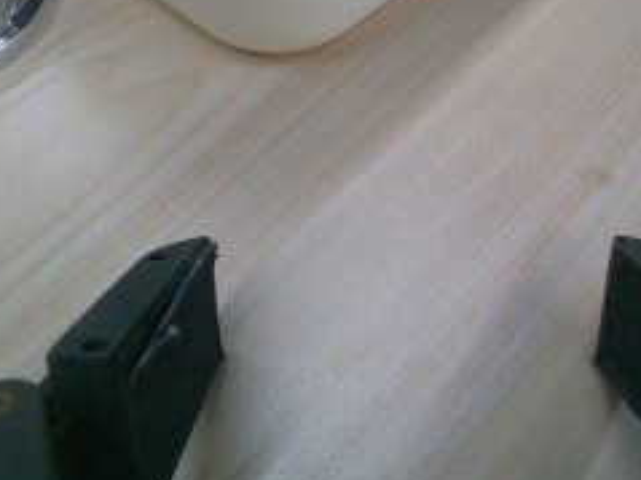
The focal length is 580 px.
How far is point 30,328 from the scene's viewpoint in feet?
0.371

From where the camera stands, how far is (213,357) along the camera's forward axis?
0.101 m

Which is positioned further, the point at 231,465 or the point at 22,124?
the point at 22,124

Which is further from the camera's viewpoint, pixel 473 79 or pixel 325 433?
pixel 473 79

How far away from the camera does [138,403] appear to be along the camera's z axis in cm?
6.5

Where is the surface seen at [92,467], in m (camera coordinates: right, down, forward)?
(-0.025, 0.025, 0.064)

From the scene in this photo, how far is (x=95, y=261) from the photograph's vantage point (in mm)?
119

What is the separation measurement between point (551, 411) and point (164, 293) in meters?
0.068

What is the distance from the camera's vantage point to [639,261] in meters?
0.076

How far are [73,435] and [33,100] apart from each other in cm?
10.6

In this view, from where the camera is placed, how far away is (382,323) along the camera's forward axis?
10.8 cm

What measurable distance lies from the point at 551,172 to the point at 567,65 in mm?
35

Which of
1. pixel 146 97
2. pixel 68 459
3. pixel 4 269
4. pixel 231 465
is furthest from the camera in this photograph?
pixel 146 97

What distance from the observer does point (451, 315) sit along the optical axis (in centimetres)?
10.8

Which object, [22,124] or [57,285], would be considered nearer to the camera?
[57,285]

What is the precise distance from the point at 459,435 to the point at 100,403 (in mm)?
61

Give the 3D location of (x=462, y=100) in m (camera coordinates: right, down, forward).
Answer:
(0.034, -0.033, 0.135)

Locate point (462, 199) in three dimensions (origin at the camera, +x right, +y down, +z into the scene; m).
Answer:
(0.030, -0.009, 0.121)

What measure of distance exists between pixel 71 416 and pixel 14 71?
0.116 meters

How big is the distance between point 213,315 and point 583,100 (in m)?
0.100

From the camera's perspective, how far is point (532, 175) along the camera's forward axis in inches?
4.86

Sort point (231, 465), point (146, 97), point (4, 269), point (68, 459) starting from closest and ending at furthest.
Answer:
point (68, 459) → point (231, 465) → point (4, 269) → point (146, 97)

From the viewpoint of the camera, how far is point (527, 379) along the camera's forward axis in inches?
3.99
